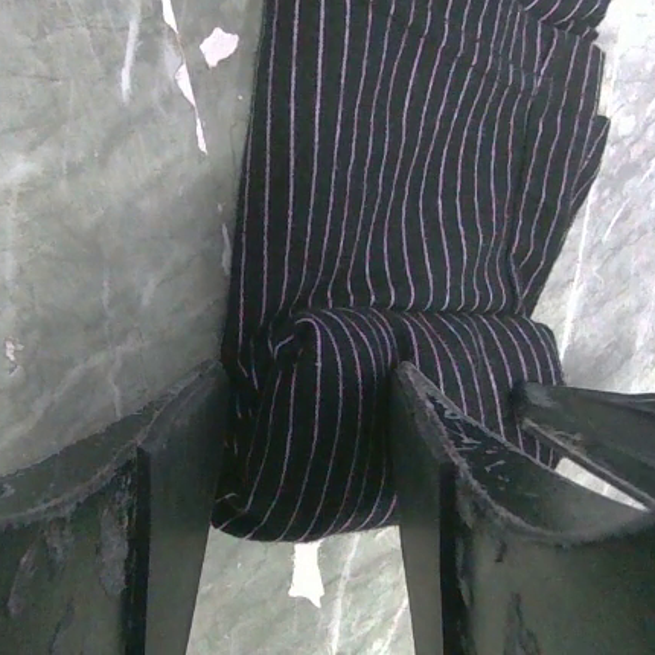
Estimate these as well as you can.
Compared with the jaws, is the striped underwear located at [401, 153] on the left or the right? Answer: right
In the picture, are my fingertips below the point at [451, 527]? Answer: no
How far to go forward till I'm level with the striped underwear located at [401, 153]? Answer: 0.050 meters
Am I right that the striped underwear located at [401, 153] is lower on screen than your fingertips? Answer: no
